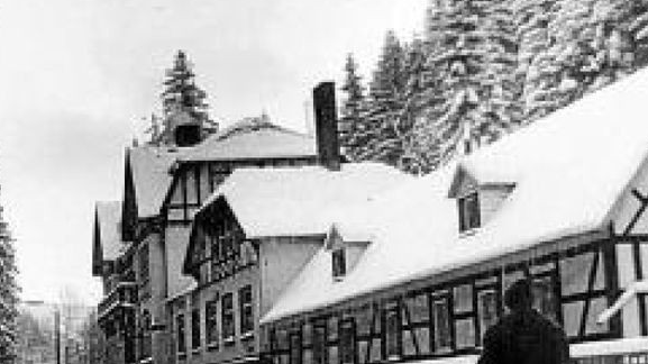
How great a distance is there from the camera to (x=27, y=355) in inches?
366

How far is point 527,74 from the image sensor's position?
3946mm

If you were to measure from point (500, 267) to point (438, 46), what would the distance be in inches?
107

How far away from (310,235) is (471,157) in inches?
976

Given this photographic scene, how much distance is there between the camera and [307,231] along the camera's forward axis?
29684mm

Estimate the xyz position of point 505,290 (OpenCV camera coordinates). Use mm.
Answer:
(1081, 647, 5839)

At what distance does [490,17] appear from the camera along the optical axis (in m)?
4.26

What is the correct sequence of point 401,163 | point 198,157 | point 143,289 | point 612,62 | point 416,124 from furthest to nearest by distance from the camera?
point 143,289 → point 198,157 → point 401,163 → point 416,124 → point 612,62

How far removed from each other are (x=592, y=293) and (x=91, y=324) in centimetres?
395

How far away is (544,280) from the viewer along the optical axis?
681 centimetres

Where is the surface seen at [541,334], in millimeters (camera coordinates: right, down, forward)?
(1226, 860, 5527)

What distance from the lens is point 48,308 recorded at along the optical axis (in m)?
5.01

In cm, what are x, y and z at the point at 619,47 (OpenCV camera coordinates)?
(106, -48, 358)

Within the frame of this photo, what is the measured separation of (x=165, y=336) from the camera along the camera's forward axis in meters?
20.4

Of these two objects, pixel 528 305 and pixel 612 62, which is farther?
pixel 528 305

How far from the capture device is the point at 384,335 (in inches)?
340

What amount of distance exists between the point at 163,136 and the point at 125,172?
601 mm

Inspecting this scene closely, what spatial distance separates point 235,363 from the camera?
22435 millimetres

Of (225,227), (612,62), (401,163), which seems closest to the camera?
(612,62)

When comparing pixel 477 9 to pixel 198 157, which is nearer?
pixel 477 9

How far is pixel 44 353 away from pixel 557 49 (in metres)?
7.93

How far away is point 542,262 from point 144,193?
3.40 meters
